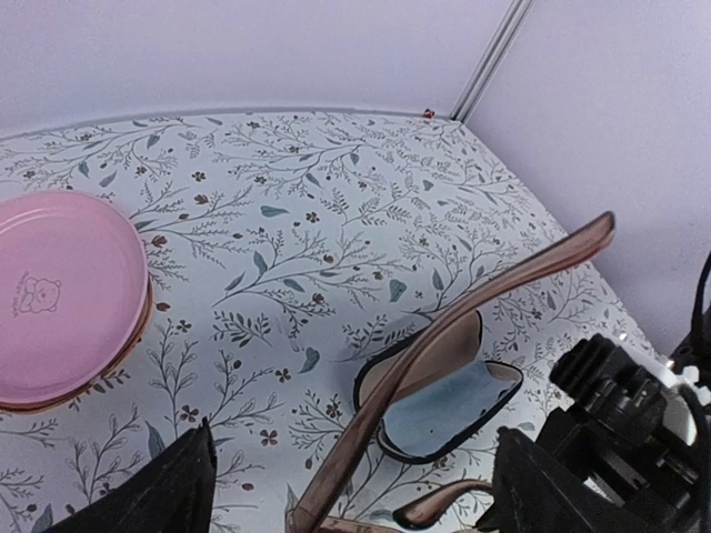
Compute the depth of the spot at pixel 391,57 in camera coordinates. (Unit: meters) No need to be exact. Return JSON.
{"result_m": 0.62}
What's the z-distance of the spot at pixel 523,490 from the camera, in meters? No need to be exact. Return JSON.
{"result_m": 0.08}
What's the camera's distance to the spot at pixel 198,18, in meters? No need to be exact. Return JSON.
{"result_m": 0.40}
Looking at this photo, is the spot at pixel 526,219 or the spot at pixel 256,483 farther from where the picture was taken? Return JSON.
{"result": "spot at pixel 526,219"}
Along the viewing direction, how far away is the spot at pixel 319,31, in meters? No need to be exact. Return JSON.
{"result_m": 0.51}
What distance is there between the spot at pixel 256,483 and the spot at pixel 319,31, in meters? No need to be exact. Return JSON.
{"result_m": 0.59}
